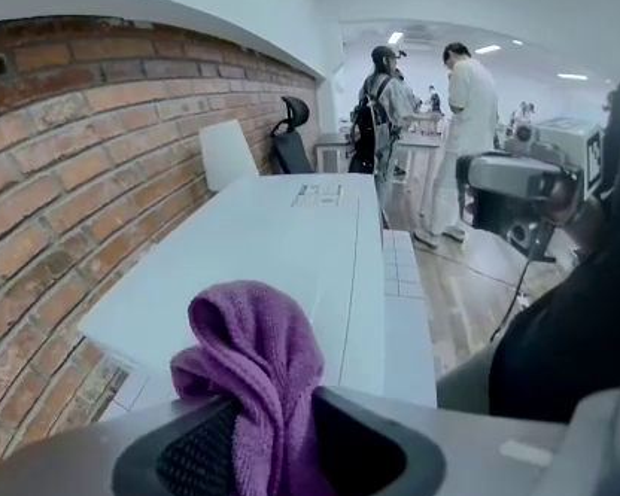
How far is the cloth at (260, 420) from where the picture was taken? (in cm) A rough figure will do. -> Maybe 8 cm.
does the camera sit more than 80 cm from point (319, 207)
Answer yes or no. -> No
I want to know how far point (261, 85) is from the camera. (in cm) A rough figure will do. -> The depth is 106 cm.
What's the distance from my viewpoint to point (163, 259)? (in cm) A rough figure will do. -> Looks like 25 cm.
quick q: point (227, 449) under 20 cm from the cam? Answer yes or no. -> Yes
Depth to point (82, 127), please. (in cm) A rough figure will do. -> I'd estimate 27 cm.
